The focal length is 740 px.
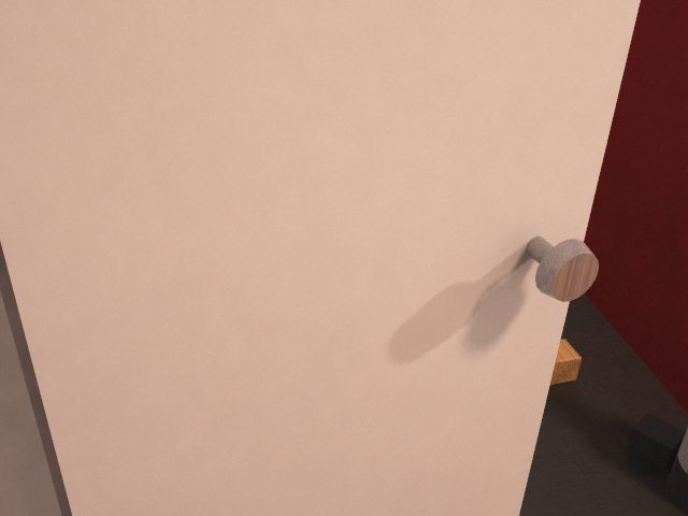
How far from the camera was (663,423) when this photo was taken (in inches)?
27.37

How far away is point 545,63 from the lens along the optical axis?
11.07 inches

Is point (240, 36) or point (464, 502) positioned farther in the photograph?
point (464, 502)

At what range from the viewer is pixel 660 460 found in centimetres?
68.0

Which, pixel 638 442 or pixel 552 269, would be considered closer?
pixel 552 269

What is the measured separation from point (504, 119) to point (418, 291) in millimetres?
80

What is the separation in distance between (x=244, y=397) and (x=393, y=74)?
142 millimetres

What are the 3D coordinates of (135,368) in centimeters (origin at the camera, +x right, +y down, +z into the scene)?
(-7.7, 4.1, 27.1)

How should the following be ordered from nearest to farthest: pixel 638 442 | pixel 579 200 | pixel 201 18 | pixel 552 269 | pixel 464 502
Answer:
1. pixel 201 18
2. pixel 552 269
3. pixel 579 200
4. pixel 464 502
5. pixel 638 442

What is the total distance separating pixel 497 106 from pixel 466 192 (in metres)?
0.04

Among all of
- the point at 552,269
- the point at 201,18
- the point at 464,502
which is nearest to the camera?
the point at 201,18

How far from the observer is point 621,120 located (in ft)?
3.34

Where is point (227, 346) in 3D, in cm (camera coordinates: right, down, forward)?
(-4.5, 3.4, 28.5)

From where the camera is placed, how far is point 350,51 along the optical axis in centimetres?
24.4

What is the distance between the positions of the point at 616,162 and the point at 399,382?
812mm

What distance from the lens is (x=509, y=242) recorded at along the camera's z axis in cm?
32.3

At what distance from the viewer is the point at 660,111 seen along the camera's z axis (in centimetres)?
93.5

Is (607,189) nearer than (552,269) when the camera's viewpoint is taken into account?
No

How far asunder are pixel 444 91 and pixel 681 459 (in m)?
0.50

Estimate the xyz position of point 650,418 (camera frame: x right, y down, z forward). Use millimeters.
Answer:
(292, 153, 700)

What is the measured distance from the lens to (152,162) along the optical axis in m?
0.23

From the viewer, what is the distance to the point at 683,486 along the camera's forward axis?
0.63 m

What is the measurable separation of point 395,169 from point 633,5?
114mm
